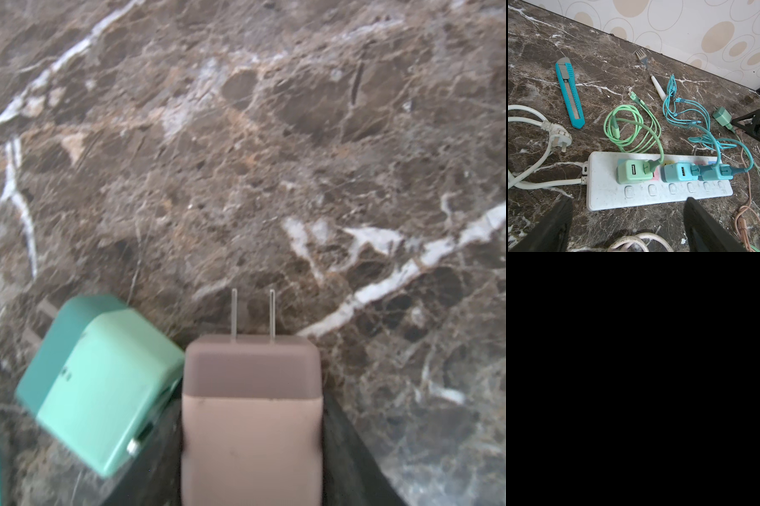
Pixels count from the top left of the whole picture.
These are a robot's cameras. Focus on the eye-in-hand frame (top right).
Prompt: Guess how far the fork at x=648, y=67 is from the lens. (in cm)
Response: 43.1cm.

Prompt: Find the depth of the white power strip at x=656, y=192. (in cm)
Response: 23.4cm.

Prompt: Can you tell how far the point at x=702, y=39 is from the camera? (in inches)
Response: 20.3in.

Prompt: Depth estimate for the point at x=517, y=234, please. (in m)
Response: 0.167m.

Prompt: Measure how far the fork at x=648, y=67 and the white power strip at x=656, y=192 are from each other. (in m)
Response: 0.333m.

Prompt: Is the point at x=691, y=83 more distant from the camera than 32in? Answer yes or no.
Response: No.

